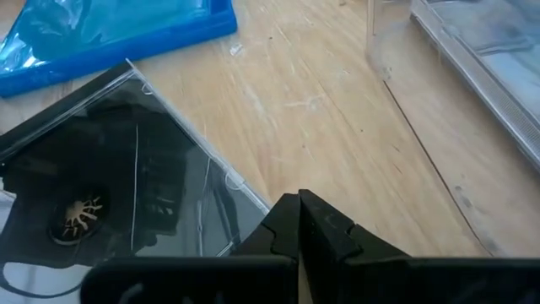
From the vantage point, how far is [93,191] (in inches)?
5.34

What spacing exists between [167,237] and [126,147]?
58 mm

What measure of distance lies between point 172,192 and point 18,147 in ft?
0.32

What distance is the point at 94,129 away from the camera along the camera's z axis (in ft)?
0.51

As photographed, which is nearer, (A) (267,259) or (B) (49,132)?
(A) (267,259)

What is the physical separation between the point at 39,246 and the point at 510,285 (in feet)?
0.54

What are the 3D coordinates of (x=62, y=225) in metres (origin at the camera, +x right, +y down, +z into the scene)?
(-0.099, 0.034, 0.128)

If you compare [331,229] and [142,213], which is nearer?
[331,229]

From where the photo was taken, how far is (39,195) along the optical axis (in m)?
0.14

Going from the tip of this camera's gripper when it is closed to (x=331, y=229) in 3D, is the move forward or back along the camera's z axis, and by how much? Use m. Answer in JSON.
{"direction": "back", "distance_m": 0.037}

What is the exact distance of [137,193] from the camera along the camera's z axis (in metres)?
0.13

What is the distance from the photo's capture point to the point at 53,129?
6.12 inches

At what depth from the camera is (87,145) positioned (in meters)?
0.15

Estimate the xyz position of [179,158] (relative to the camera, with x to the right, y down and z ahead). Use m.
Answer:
(-0.048, 0.003, 0.143)

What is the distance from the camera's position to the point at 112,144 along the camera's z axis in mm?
149

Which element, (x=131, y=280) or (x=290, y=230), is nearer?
(x=131, y=280)

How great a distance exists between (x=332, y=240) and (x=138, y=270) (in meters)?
0.04

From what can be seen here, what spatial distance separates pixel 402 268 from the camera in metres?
0.04

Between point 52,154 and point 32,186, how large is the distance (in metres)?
0.02

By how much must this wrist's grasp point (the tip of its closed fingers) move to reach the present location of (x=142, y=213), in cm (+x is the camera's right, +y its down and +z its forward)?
(-7.2, 1.0, 2.0)

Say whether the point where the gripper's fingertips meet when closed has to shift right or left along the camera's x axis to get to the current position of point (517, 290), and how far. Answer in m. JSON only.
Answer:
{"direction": "right", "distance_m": 0.022}

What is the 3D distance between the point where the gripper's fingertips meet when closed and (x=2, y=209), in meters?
0.14

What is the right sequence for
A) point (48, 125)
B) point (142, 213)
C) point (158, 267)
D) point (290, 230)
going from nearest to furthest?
point (158, 267) → point (290, 230) → point (142, 213) → point (48, 125)

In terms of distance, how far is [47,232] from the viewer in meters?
0.13

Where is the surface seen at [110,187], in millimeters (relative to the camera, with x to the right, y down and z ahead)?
(-81, 17, 136)

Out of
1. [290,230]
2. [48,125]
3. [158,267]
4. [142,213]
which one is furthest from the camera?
[48,125]
